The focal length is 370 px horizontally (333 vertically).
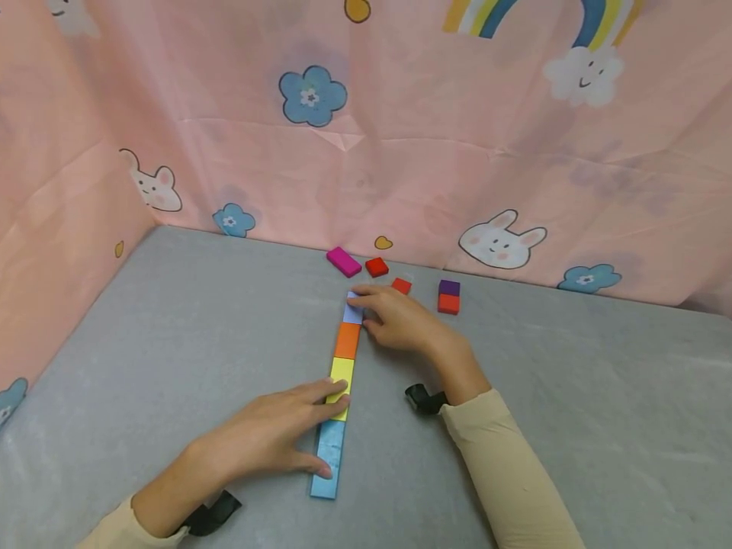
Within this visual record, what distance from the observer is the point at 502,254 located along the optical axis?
0.616 m

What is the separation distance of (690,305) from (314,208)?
65.4 cm

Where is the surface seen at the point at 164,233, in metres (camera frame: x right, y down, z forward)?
(-0.359, -0.082, 0.635)

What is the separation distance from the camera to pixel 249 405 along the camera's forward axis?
1.282 ft

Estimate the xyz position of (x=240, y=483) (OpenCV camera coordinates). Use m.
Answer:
(-0.145, 0.267, 0.417)

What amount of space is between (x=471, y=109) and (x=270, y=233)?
1.237ft

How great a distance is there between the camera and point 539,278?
0.642 metres

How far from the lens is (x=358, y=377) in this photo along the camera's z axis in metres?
0.506

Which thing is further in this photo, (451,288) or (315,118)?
(451,288)

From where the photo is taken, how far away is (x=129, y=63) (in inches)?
17.47

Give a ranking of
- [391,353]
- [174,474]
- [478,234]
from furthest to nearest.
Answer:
[478,234] → [391,353] → [174,474]

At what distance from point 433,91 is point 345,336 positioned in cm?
36.8

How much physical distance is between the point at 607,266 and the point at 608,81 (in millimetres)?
310

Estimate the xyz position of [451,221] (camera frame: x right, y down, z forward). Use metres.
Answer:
(0.131, -0.091, 0.578)

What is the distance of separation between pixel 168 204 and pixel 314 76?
0.360m

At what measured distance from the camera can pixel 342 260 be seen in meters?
0.624

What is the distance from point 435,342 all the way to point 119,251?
20.06 inches

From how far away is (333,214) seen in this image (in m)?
0.596

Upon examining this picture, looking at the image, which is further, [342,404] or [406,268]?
[406,268]

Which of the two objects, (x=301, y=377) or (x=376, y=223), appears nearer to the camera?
(x=301, y=377)

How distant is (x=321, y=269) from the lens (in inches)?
24.41

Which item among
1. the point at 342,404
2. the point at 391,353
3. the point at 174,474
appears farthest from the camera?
the point at 391,353

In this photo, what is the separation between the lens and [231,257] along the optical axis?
61.6 centimetres
